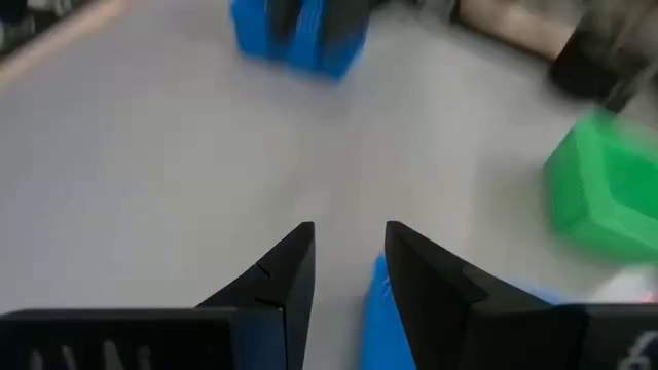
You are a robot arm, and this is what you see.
To head to the green basket at (601, 164), should the blue basket at (327, 61) move down or up in the image?
A) down
B) up
A)
To place the blue basket at (327, 61) at the green basket at (601, 164), which direction across the image would it travel, left or right?
A) left
B) right
B)
